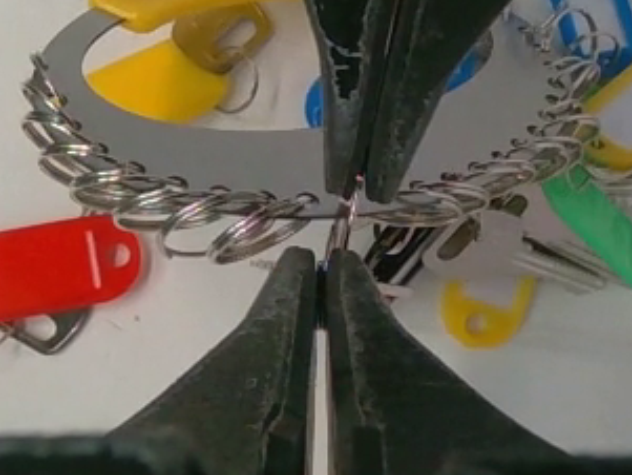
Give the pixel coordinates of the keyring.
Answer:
[110,198]

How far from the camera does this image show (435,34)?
11.5cm

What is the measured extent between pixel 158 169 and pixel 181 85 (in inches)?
2.76

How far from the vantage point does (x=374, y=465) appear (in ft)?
0.231

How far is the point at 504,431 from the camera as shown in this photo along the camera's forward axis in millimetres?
84

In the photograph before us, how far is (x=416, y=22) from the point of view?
0.375 feet

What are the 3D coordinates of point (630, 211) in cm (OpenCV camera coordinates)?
(8.8, -0.8, 25.1)

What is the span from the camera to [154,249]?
0.234m

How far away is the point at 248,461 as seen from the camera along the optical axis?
0.074 metres

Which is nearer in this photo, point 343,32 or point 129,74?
point 343,32

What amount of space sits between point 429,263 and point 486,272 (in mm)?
16

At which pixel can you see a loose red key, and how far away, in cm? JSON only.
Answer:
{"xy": [43, 267], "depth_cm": 22.5}

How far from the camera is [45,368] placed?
230 mm

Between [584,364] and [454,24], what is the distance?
157 mm

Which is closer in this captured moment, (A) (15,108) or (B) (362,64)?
(B) (362,64)

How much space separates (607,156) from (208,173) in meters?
0.125

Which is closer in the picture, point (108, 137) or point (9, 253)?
point (108, 137)

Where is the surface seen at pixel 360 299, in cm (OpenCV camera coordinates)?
(0.6, 0.8, 12.4)

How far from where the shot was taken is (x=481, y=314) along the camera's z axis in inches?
9.59
